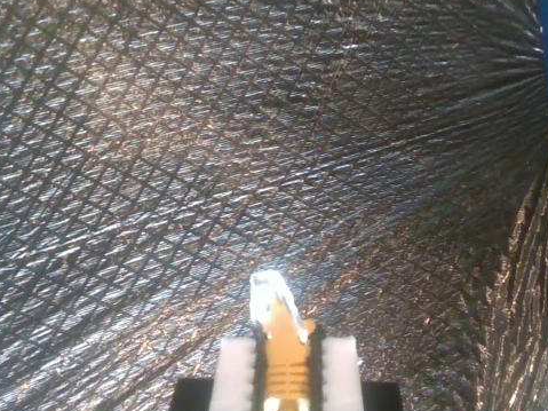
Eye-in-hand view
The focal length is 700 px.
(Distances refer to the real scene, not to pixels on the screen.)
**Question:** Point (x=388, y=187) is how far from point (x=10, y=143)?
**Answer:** It's about 17.1 centimetres.

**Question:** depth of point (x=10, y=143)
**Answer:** Estimated at 29.4 centimetres.

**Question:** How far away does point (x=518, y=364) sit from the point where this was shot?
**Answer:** The depth is 35.8 centimetres.

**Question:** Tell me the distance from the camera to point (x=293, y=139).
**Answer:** Approximately 32.3 centimetres.

